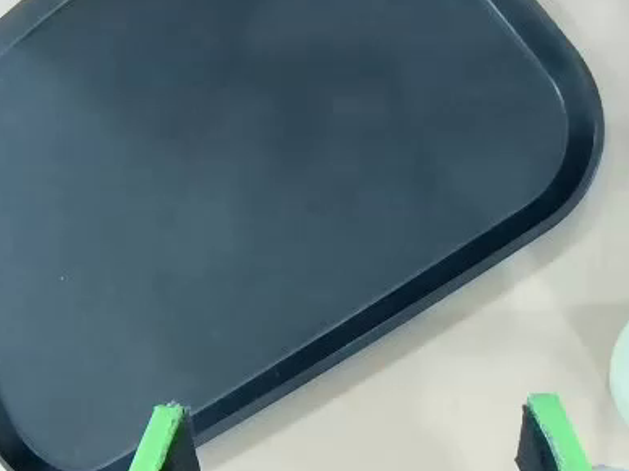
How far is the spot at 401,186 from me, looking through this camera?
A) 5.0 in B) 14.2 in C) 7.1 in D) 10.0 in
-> D
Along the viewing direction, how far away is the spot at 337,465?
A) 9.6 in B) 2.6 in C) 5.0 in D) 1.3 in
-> A
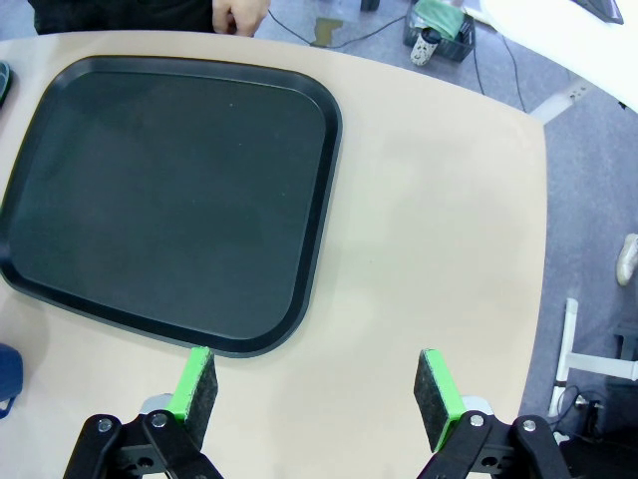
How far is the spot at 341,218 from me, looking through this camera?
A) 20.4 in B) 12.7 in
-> B
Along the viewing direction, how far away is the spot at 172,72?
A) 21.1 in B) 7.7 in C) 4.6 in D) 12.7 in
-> D
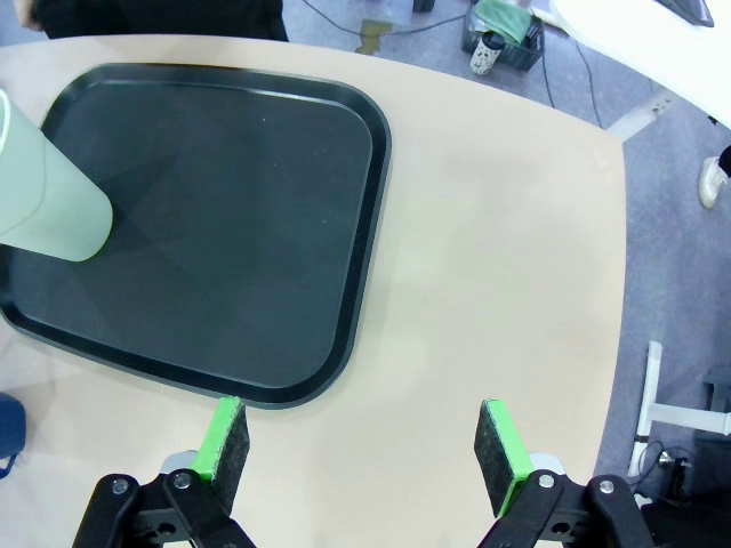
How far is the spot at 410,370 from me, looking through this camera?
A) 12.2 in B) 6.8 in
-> A
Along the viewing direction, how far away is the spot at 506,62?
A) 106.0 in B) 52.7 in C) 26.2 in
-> B
